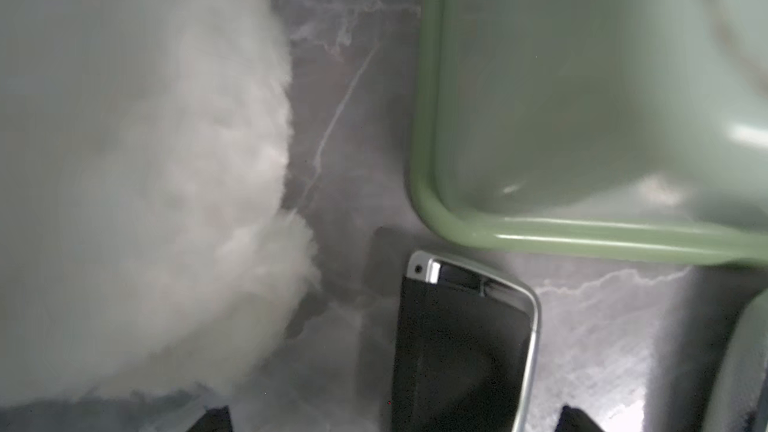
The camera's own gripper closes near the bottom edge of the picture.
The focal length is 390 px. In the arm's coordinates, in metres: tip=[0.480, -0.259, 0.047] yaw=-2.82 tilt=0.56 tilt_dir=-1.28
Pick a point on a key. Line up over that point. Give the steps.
Key: at (458, 399)
Where the gripper would land: (401, 404)
Gap right in the image ≈ 0.016 m
Gap up in the image ≈ 0.001 m
Image right, in the arm's axes = (cos(yaw), sin(yaw)) = (cos(-2.82), sin(-2.82)) = (-0.949, -0.316)
Image up, in the arm's axes = (-sin(yaw), cos(yaw)) = (0.316, -0.949)
Move = gap right · image right + gap up · image up = 0.016 · (-0.949, -0.316) + 0.001 · (0.316, -0.949) = (-0.015, -0.006) m
New position = tip + move = (0.480, -0.259) + (-0.015, -0.006) = (0.465, -0.265) m
Distance to move = √((-0.015)² + (-0.006)²) = 0.016 m
Already lined up (within 0.02 m)? 0.016 < 0.02, so yes
